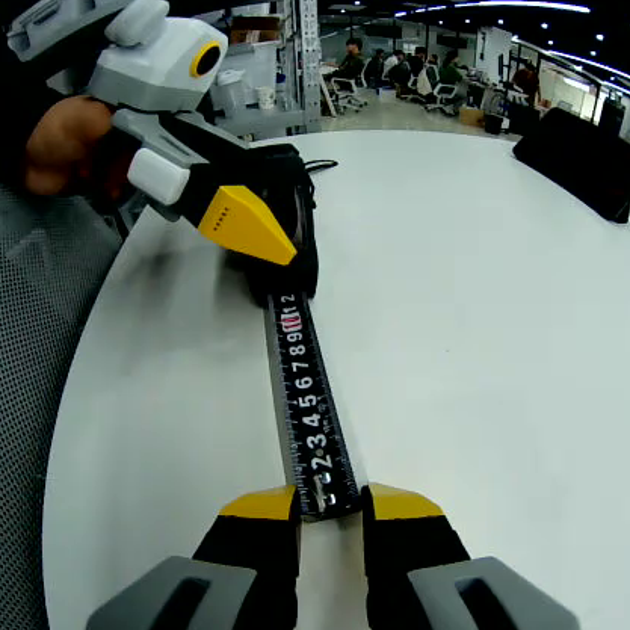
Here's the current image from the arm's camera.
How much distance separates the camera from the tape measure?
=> 4.7in
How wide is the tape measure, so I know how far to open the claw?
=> 0.9in
